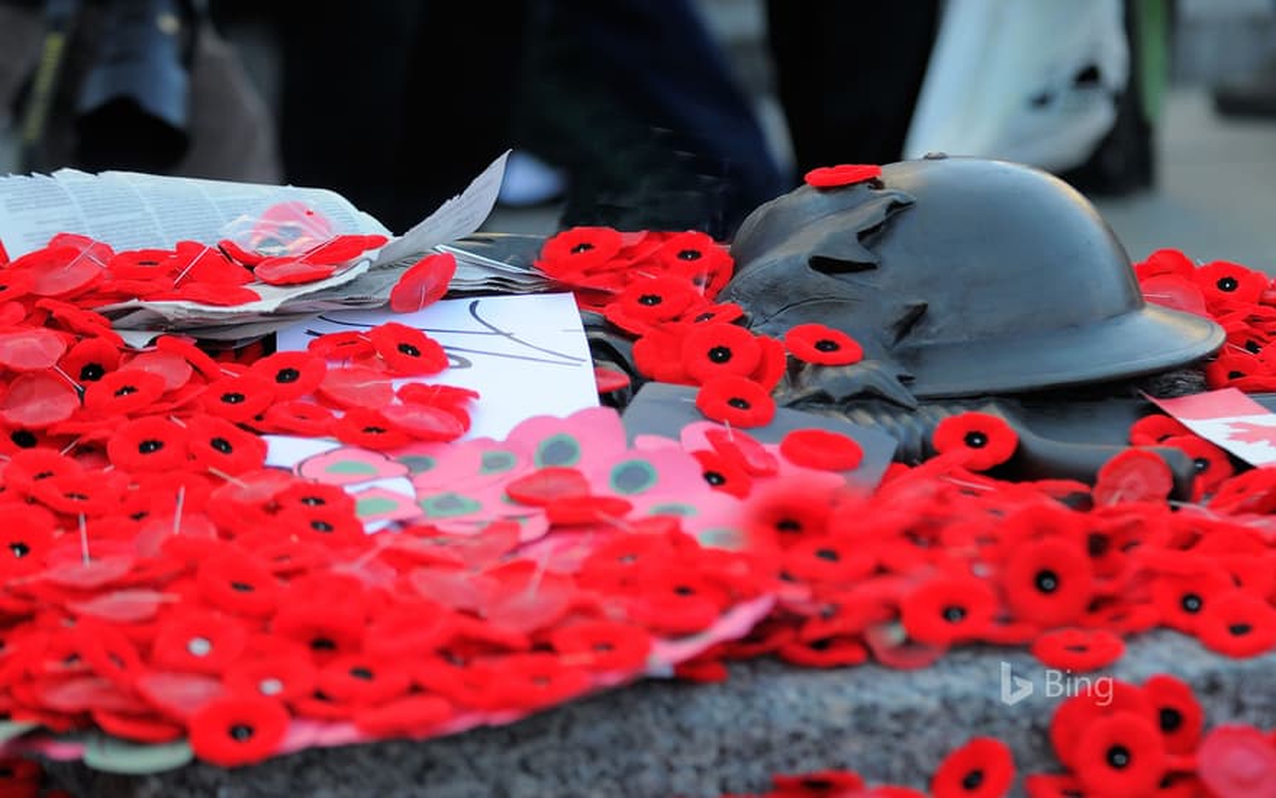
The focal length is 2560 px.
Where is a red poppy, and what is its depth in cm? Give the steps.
Pixel: (403, 716)
Edge pixels: (354, 723), (453, 710)
Size in the image = sqrt((453 - 354)^2 + (723 - 710)^2) = 100 px
Physical size: about 4.3 cm
Depth = focal length * physical size / size in the image = 2560 * 4.3 / 100 = 110.1 cm
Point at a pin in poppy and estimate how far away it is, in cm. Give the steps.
Pixel: (238, 730)
Edge pixels: (190, 737), (289, 721)
Size in the image = sqrt((289 - 190)^2 + (737 - 721)^2) = 100 px
Physical size: about 4.3 cm
Depth = focal length * physical size / size in the image = 2560 * 4.3 / 100 = 110.1 cm
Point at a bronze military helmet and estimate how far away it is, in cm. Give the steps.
Pixel: (960, 282)
Edge pixels: (738, 238), (1221, 330)
Size in the image = sqrt((1221 - 738)^2 + (330 - 238)^2) = 492 px
Physical size: about 27.1 cm
Depth = focal length * physical size / size in the image = 2560 * 27.1 / 492 = 141.0 cm
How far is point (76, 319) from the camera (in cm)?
142.7
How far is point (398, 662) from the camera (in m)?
1.133
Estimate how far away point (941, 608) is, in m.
1.185
